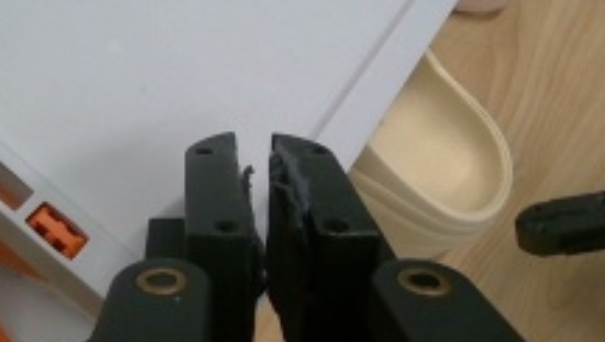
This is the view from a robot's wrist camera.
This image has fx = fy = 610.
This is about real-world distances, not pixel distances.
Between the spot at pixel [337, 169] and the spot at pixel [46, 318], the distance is 7.5 inches.
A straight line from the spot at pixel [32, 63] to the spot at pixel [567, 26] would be 18.9 inches long.
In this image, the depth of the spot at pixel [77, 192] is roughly 3.5 inches.
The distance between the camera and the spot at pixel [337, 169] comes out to 3.7 inches.
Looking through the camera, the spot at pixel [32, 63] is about 3.8 inches away.
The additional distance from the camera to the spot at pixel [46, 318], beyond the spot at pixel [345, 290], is 6.1 inches.
